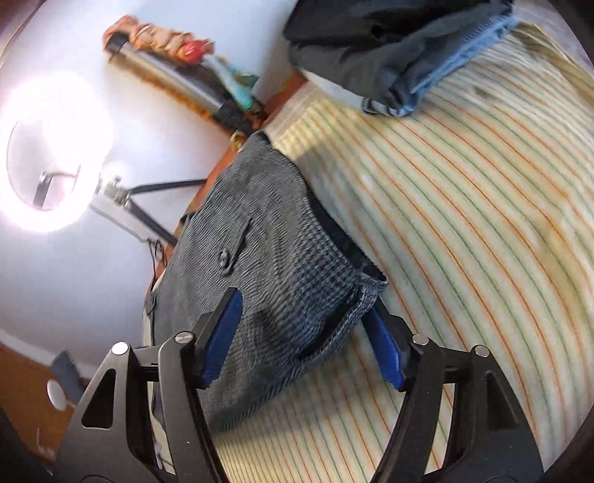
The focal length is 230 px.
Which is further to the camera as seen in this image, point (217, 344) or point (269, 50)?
point (269, 50)

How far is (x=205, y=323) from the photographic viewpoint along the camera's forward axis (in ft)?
0.279

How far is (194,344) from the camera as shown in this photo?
0.234ft

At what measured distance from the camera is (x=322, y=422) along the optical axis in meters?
0.096

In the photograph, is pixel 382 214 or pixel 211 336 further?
pixel 382 214

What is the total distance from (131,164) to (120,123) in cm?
8.5

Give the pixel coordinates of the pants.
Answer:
(260, 230)

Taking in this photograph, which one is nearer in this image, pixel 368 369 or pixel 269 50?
pixel 368 369

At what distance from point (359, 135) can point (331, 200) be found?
5.2 cm

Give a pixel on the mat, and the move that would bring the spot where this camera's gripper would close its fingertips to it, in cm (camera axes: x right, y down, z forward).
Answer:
[464,223], offset (7.3, -4.2, -4.7)

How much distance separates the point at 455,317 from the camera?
0.240 feet

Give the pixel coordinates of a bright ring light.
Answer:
(56, 149)

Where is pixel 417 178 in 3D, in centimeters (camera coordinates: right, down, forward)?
(6.3, -3.0, 10.6)

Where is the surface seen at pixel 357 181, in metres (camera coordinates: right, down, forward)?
(0.037, -0.034, 0.135)

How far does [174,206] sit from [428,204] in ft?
1.532

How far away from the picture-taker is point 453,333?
0.234ft

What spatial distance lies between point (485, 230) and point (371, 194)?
0.068m

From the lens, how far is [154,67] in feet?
0.636

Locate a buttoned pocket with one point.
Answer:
[224, 256]

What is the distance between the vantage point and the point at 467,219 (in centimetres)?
8.1

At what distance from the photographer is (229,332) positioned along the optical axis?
0.096 metres
